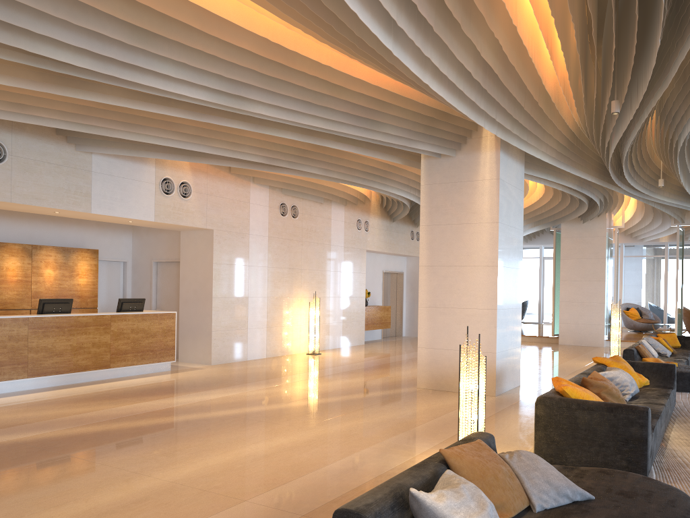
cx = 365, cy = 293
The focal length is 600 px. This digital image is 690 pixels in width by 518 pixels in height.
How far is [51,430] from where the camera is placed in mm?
6120

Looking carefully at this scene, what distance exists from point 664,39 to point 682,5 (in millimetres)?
827

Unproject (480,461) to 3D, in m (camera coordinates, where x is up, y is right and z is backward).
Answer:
(-0.91, 0.62, -3.23)

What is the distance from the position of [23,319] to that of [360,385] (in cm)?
492

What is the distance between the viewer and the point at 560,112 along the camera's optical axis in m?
8.07

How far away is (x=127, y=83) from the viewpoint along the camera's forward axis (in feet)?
19.9

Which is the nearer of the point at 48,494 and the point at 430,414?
the point at 48,494

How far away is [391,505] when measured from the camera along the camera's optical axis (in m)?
2.62

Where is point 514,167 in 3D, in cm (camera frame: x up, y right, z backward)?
(193, 228, -917)

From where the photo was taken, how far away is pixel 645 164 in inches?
429

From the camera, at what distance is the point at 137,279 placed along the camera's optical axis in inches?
505

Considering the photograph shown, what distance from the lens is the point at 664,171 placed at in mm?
11794

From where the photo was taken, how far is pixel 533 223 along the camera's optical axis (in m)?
19.1

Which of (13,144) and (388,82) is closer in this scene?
(388,82)

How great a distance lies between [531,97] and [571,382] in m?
3.82

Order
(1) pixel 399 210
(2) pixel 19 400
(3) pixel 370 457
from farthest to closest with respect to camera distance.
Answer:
1. (1) pixel 399 210
2. (2) pixel 19 400
3. (3) pixel 370 457

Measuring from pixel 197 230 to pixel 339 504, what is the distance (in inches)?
336

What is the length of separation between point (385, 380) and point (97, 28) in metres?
6.60

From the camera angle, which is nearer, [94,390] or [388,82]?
[388,82]

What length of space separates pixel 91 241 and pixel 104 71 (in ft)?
23.6

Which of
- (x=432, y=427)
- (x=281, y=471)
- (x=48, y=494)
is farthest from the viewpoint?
(x=432, y=427)

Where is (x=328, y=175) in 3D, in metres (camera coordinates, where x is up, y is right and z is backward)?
(2.09, -0.66, -10.60)

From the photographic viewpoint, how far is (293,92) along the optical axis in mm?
6774
